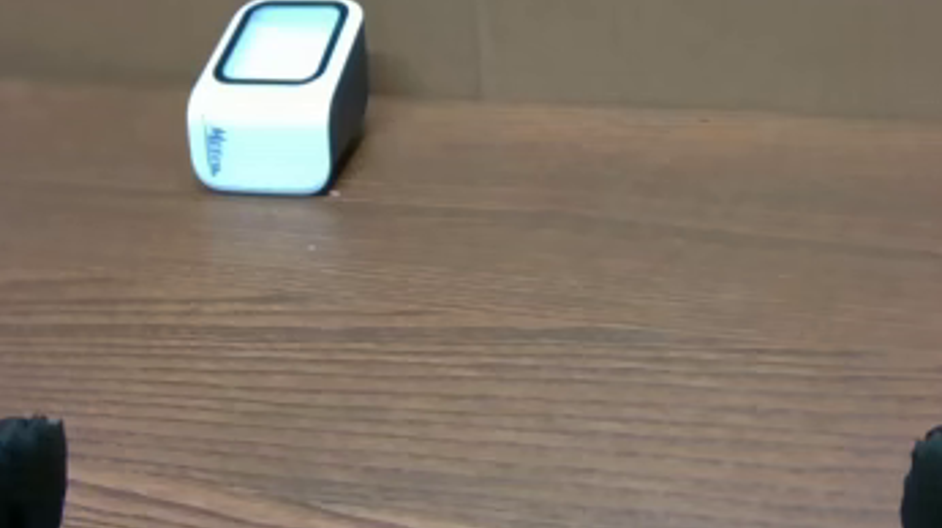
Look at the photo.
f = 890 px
| left or right from the fingertips to the white barcode scanner located at (281,91) | left |
| the white barcode scanner located at (281,91) approach depth from fingertips (inches) | 16.1 |
